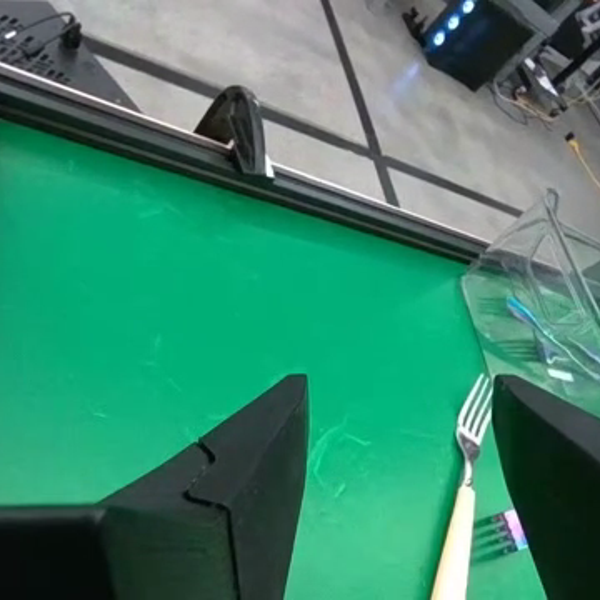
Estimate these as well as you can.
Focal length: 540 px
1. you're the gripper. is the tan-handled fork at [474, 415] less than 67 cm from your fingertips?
Yes
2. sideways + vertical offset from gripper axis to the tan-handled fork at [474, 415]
7.6 cm right, 15.1 cm down
